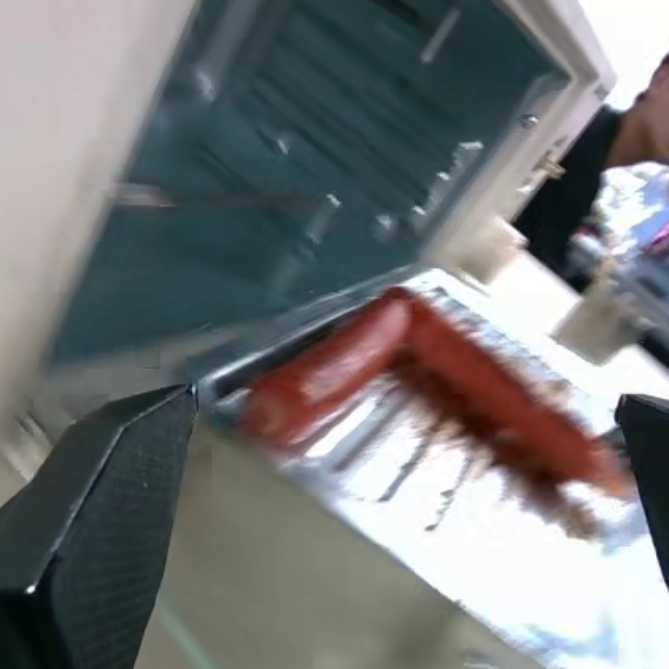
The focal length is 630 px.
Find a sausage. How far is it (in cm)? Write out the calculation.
Position in the image: (309, 388)
Edges: (314, 347), (351, 396)
Size in the image = sqrt((351 - 314)**2 + (396 - 347)**2) = 61 px
Actual size ~ 2.1 cm
Distance = focal length * actual size / size in the image = 630 * 2.1 / 61 = 21.7 cm
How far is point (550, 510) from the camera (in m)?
0.24
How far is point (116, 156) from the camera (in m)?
0.12
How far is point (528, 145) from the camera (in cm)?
36.6
